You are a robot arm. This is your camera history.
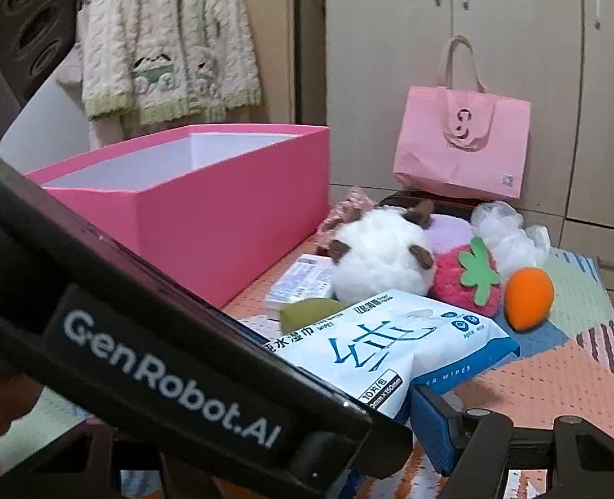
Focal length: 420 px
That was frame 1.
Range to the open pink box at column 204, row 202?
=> 0.276 metres.
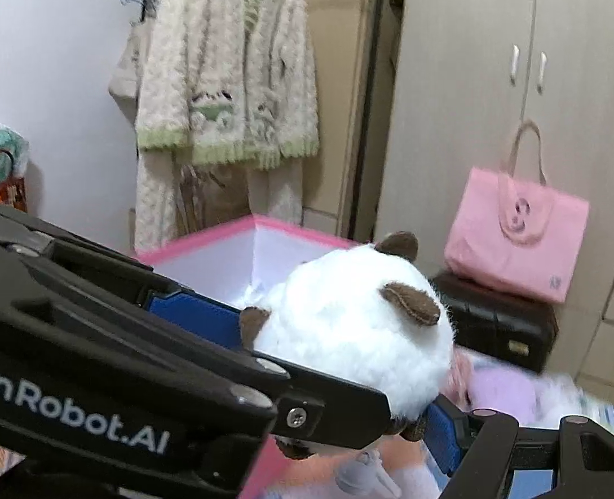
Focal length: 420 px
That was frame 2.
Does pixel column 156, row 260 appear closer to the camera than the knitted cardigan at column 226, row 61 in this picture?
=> Yes.
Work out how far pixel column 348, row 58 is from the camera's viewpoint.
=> 1.222 metres.
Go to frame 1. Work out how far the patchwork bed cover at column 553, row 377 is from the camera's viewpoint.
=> 0.225 metres.
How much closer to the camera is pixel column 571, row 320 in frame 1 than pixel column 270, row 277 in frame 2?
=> 0.244 metres.
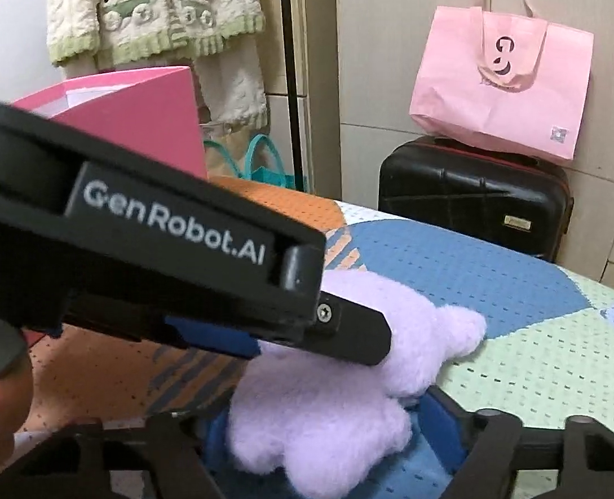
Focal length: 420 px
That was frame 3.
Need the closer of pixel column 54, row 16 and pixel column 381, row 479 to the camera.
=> Pixel column 381, row 479.
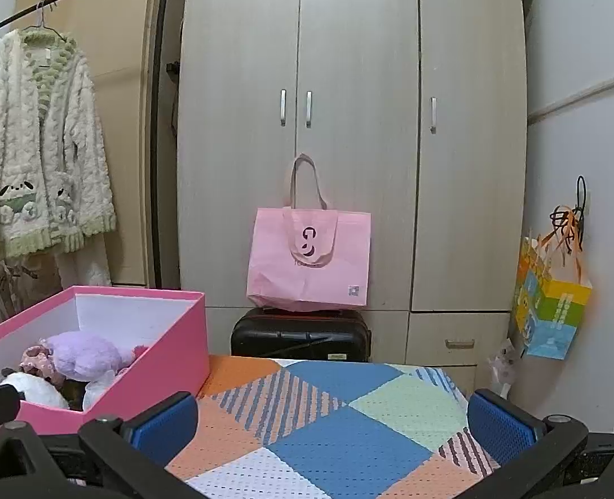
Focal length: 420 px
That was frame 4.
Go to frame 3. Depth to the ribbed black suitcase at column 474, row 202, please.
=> 0.692 metres.
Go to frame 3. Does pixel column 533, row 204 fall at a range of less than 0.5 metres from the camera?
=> No.
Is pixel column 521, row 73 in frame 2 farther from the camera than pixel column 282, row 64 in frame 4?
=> No.
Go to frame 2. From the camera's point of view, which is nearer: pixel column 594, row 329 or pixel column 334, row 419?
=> Pixel column 334, row 419.
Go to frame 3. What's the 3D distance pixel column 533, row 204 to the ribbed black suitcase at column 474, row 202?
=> 0.106 metres.
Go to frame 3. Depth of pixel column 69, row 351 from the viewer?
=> 0.191 metres.
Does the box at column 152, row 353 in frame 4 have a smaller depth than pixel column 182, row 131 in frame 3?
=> No.
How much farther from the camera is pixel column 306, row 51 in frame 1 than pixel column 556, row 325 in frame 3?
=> 1.097 metres.
